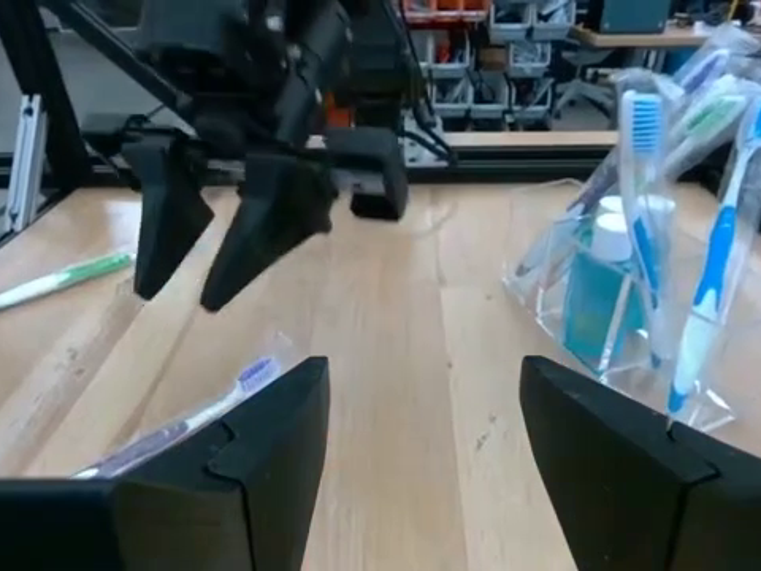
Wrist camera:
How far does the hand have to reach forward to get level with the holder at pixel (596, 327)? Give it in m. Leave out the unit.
0.196
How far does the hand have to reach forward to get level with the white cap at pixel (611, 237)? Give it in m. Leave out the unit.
0.192
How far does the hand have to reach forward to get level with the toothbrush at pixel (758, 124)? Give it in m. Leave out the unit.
0.154
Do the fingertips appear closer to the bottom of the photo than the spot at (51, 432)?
no
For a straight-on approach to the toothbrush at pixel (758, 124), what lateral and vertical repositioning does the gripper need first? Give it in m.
right: 0.169, then up: 0.044
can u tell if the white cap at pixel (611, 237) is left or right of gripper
right
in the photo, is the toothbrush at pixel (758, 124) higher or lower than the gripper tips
higher
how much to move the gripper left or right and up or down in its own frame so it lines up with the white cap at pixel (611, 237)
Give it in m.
right: 0.126, then down: 0.021
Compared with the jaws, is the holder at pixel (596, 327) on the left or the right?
right
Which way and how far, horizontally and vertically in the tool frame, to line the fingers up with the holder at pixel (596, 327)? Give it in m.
right: 0.129, then down: 0.081
